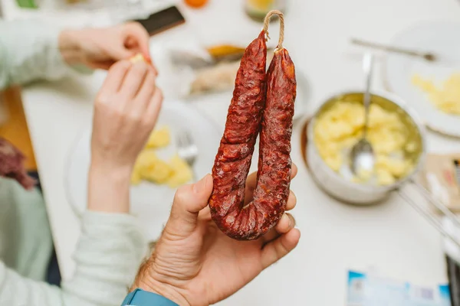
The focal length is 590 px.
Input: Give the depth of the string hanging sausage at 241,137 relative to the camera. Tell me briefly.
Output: Somewhere near 58.9 cm.
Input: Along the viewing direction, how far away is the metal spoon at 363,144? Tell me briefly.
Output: 85.1 cm, roughly.
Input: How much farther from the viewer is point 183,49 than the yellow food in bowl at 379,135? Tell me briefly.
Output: Just about 13.2 cm.
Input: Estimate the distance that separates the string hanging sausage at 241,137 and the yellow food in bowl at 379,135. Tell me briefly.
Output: Estimated: 34.7 cm.
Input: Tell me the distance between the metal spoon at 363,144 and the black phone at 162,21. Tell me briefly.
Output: Close to 41.8 cm.
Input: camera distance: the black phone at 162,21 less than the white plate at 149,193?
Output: nope
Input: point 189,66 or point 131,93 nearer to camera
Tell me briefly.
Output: Point 131,93, it seems.
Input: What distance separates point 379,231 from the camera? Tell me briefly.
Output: The camera is 86.4 cm from point 379,231.
